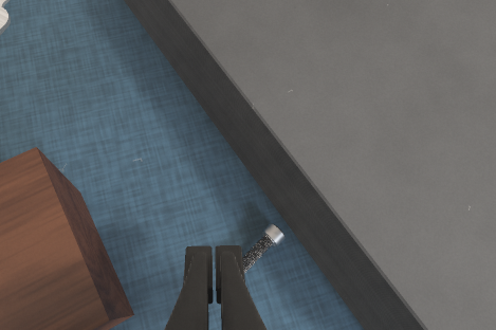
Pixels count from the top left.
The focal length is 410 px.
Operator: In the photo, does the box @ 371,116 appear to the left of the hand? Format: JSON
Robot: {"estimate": false}
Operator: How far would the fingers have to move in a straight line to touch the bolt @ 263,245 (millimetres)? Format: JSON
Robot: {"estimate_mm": 48}
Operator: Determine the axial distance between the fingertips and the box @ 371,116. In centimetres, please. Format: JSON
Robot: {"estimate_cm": 3.5}
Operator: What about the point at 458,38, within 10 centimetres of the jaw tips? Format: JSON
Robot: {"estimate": false}
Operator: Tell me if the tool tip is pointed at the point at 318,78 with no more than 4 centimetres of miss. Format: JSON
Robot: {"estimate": false}
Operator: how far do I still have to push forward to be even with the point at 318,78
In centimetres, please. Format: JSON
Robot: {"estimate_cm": 4.5}
